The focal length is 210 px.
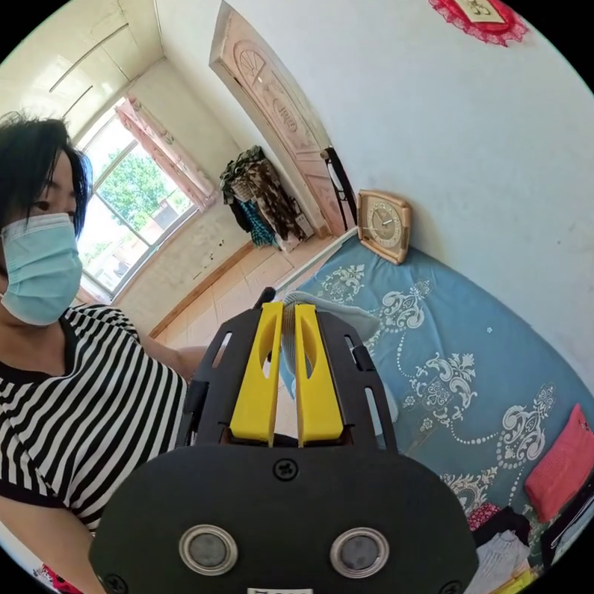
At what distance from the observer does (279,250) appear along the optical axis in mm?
3243

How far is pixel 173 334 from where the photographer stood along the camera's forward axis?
12.360 ft

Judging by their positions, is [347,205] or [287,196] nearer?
[347,205]

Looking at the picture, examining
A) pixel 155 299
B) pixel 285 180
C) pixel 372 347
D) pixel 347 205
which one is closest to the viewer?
pixel 372 347

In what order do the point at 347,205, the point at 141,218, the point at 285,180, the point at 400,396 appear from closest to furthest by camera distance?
the point at 400,396 → the point at 347,205 → the point at 285,180 → the point at 141,218

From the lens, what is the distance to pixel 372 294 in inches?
46.79

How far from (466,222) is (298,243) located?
237.0 centimetres

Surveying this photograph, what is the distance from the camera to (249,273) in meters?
3.39

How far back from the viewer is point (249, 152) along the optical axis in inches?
87.89

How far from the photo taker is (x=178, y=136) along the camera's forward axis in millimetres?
2352

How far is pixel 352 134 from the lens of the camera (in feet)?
3.06

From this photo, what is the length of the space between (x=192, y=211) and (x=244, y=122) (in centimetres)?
187.2

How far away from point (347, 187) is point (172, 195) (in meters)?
3.06

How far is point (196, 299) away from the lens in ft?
13.30

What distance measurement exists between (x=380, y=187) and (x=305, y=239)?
1873 millimetres

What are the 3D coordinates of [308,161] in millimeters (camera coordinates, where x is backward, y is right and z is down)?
(-1721, 121, -1262)

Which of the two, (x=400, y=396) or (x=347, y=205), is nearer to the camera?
(x=400, y=396)

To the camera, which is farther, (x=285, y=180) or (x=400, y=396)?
(x=285, y=180)

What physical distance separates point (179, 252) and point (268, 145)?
2533mm

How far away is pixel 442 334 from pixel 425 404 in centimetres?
33.5

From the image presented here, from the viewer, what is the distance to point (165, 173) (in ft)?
8.76

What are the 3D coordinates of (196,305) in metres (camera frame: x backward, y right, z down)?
(-3.923, -2.039, 0.165)

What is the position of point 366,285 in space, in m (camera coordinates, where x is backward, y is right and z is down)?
(-1.251, 0.428, -0.076)
